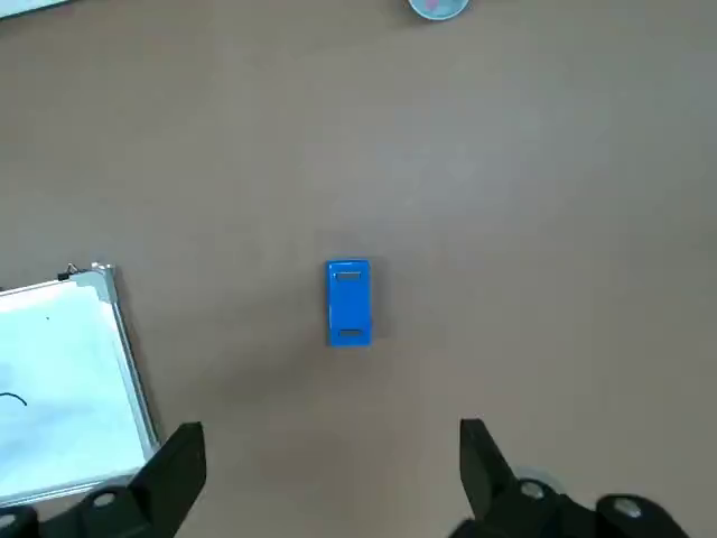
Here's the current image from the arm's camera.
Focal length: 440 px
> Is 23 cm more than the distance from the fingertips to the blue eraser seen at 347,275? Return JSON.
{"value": false}
